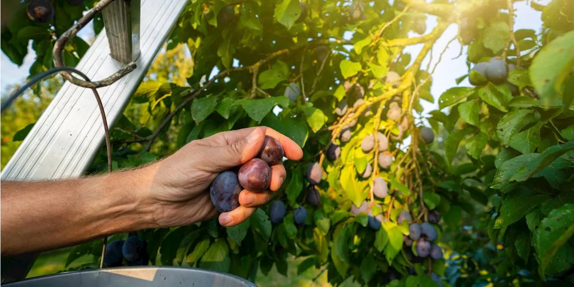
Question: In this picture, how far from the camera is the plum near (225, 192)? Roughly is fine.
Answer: 45 centimeters

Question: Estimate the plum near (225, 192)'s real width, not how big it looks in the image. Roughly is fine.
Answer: 3 centimeters

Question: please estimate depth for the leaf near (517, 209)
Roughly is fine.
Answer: 40 centimeters

